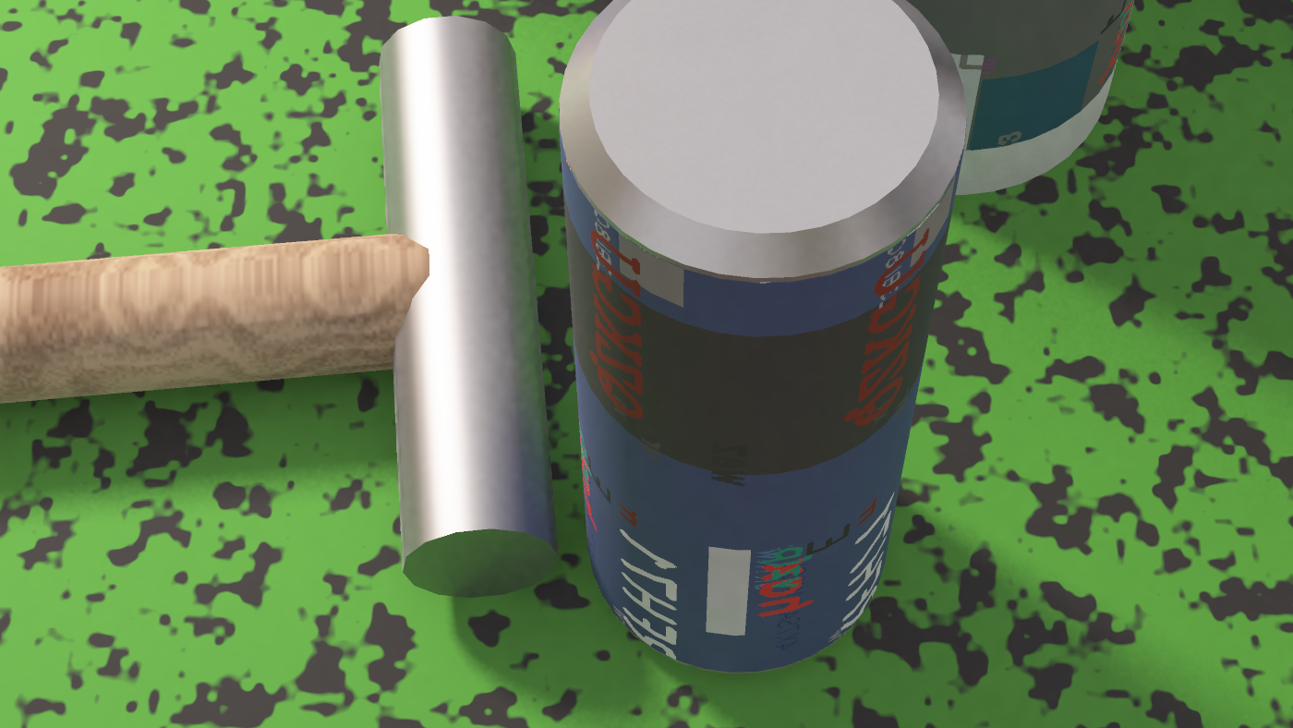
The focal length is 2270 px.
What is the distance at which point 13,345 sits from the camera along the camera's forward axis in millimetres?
404

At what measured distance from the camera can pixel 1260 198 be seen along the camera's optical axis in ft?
1.460

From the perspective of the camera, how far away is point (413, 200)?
41.7cm

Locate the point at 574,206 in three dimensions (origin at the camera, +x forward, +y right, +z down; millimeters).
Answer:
(297, -9, -21)

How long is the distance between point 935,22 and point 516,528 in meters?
0.116

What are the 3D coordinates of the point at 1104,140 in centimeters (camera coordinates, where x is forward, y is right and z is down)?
(45.2, 9.1, -4.4)

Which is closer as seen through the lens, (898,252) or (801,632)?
(898,252)

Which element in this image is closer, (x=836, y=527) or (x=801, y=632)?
(x=836, y=527)

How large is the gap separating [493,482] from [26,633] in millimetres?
89

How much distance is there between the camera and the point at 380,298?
1.333ft

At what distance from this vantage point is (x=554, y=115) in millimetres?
456

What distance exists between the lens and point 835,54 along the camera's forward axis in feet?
0.967

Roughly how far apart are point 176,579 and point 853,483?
0.437ft

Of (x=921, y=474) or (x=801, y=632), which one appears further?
(x=921, y=474)

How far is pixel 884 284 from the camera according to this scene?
292 mm

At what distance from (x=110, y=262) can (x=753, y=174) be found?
0.550 feet

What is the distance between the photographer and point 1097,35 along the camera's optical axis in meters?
0.416
